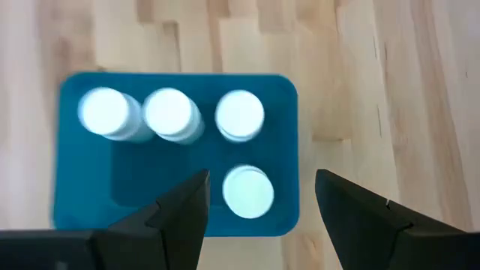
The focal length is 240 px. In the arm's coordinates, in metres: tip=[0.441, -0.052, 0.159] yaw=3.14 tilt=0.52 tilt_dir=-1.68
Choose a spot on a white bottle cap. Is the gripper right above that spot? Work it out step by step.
White bottle cap: pixel (247, 190)
Spot straight below the gripper: (250, 179)
Offset right in the picture ≈ -0.003 m
Offset up in the picture ≈ -0.008 m
Picture right, in the arm's axes = (cos(yaw), sin(yaw)) = (cos(3.14), sin(3.14)) = (-1.000, 0.002)
Picture up, in the arm's axes = (-sin(yaw), cos(yaw)) = (-0.002, -1.000)
Move = offset right × picture right + offset up × picture up = -0.003 × (-1.000, 0.002) + (-0.008) × (-0.002, -1.000) = (0.003, 0.008) m
New position = tip + move = (0.441, -0.052) + (0.003, 0.008) = (0.444, -0.044) m
Distance to move = √(0.003² + 0.008²) = 0.009 m
Lined up (within 0.02 m)? 0.009 < 0.02, so yes
